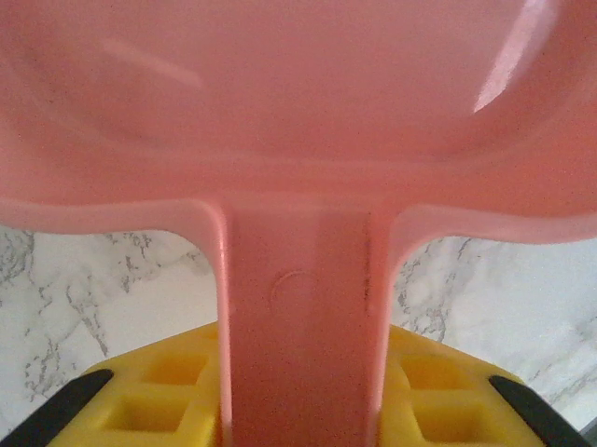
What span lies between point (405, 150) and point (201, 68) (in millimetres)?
51

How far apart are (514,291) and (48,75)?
140 millimetres

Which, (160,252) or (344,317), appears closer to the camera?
(344,317)

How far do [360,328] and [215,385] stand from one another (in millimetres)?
27

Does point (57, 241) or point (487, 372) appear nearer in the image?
point (487, 372)

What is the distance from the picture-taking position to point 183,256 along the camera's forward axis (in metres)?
0.10

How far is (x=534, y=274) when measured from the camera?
11.4 centimetres

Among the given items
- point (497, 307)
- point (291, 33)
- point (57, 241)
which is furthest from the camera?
point (497, 307)

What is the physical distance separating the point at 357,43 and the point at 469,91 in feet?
0.10

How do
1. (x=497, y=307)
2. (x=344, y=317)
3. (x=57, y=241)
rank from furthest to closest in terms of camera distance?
(x=497, y=307) > (x=57, y=241) > (x=344, y=317)

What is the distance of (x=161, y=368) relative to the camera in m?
0.07

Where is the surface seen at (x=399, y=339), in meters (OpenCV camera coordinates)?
(0.022, 0.025, 0.078)

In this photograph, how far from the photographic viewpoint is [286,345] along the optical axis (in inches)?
2.30

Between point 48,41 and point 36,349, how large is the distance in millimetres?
94

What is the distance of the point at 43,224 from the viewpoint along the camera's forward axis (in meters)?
0.06

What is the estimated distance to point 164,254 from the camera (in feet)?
0.34

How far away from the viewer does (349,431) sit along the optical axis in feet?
0.20

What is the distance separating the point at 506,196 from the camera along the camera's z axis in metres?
0.06

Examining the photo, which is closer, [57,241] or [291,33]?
[291,33]

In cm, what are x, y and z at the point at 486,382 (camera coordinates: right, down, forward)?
(3.3, 2.8, 6.2)

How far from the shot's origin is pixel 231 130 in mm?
84

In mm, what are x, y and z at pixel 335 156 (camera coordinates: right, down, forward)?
(9, -16, 88)

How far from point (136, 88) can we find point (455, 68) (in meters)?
0.07
